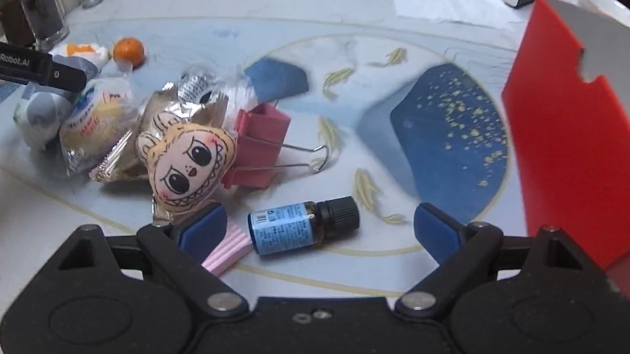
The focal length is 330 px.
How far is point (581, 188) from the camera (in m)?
0.132
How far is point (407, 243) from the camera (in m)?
0.186
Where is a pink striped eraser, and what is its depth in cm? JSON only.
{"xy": [226, 252], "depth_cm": 17.6}
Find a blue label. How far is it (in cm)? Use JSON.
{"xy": [301, 226], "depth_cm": 17.1}
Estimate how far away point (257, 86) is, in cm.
29.1
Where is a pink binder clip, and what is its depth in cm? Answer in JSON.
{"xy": [260, 144], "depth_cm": 19.5}
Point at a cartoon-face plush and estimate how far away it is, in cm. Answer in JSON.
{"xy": [185, 166], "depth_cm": 15.8}
